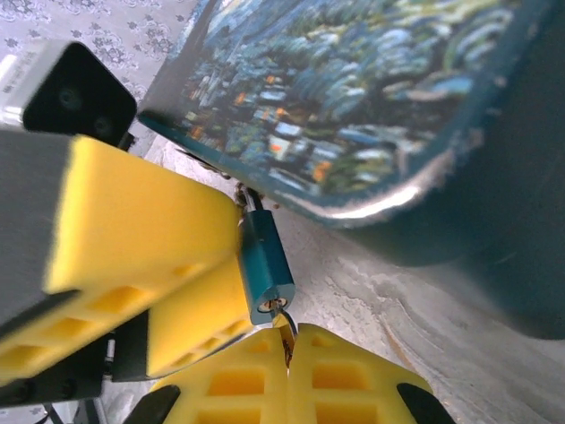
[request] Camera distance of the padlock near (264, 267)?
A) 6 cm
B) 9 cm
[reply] B
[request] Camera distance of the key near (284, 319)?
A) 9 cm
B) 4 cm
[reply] A
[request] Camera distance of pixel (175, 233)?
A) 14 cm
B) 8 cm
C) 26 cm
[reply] B
